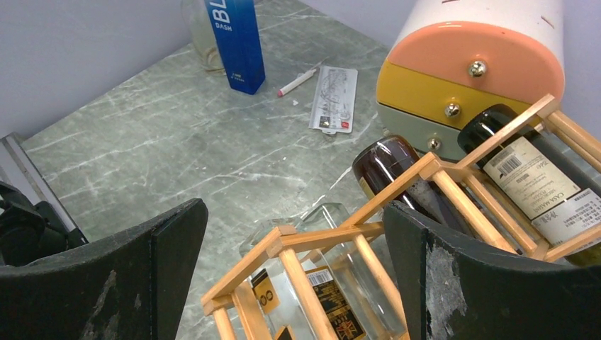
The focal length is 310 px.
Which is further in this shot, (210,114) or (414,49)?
(210,114)

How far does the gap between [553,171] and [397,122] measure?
0.757 ft

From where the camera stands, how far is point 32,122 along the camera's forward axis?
0.605 meters

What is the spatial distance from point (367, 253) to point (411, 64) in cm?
26.3

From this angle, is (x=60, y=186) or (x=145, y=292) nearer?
(x=145, y=292)

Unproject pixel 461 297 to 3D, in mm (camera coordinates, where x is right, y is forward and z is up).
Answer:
(38, 75, -31)

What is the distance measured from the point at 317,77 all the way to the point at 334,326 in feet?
1.708

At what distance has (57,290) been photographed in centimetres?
6.1

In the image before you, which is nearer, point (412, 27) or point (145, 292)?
point (145, 292)

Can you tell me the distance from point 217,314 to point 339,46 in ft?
2.051

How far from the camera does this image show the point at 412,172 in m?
0.281

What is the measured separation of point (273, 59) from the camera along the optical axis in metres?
0.695

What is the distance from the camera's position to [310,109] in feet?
2.023

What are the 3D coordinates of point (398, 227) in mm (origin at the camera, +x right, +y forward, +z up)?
(37, 124, -24)

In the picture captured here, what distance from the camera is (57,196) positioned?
0.526 metres

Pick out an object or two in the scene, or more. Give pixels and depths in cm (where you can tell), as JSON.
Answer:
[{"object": "green bottle", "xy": [524, 170], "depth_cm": 33.7}, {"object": "clear bottle", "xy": [326, 290]}, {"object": "brown bottle", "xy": [386, 163], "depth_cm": 33.2}]

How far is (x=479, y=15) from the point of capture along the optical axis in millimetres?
354

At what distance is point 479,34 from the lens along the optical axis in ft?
1.148
